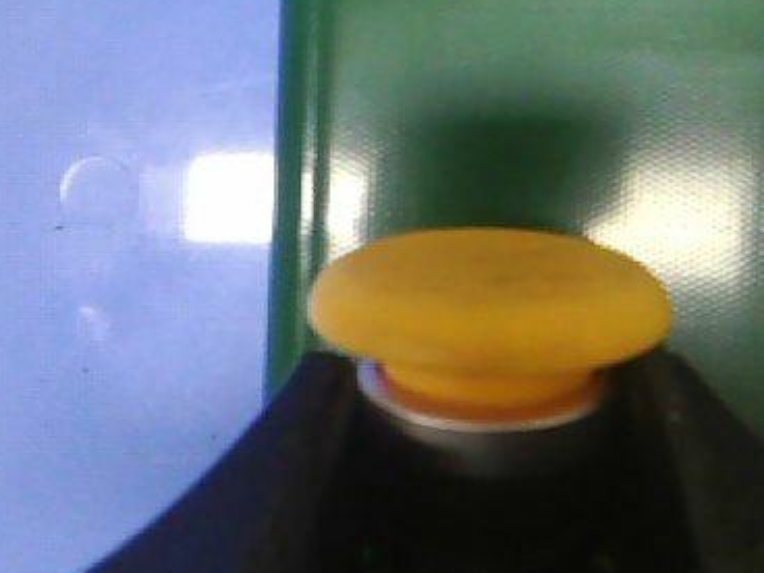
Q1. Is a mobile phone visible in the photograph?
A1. No

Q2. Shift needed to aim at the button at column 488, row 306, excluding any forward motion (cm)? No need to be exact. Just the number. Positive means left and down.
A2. (0, -2)

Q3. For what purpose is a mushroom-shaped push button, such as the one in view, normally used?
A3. Pressing to control equipment

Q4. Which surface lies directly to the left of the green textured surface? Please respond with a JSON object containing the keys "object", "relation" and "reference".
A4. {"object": "pale blue surface", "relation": "left of", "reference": "green textured surface"}

